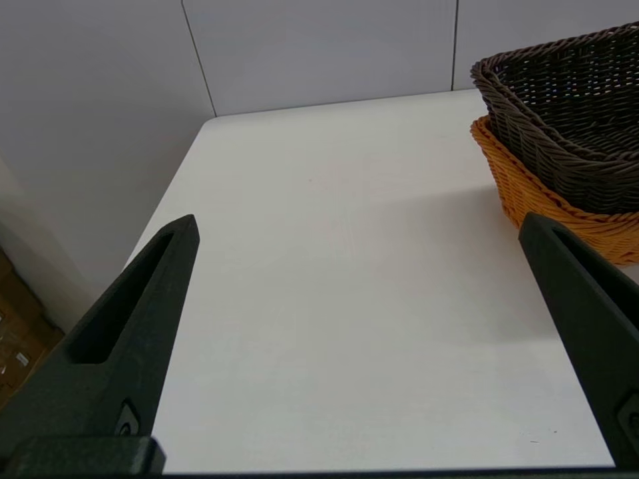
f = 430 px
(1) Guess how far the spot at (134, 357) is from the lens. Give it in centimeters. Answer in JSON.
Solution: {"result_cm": 8.1}
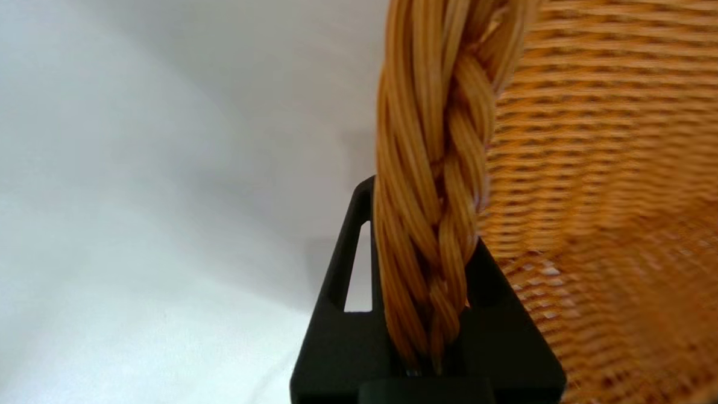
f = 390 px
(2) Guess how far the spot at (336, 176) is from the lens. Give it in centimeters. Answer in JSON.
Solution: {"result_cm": 17.1}
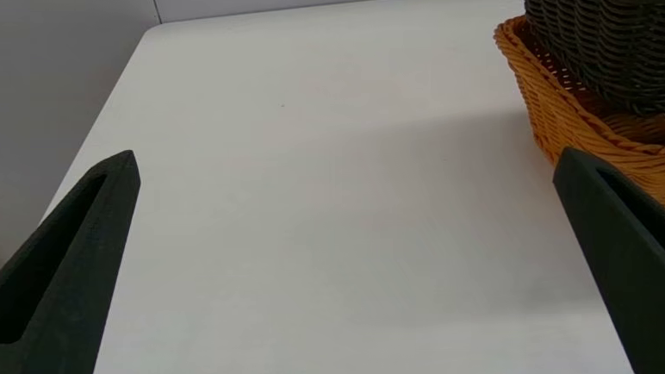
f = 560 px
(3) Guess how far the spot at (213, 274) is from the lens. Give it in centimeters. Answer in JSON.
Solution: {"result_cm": 38.4}
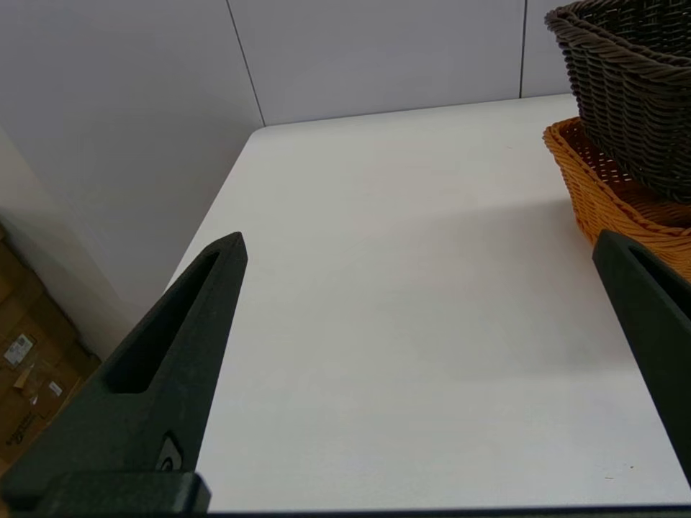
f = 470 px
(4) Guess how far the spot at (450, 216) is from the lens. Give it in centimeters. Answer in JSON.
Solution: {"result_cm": 48.5}
